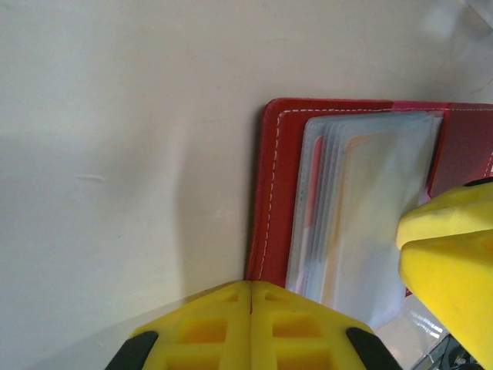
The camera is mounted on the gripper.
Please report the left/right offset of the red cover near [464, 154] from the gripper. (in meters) My estimate is 0.108m to the right.
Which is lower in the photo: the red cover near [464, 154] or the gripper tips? In the photo, the gripper tips appear lower than the red cover near [464, 154].
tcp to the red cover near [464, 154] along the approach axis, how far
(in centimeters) Estimated 7.5cm.
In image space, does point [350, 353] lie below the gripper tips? Yes.
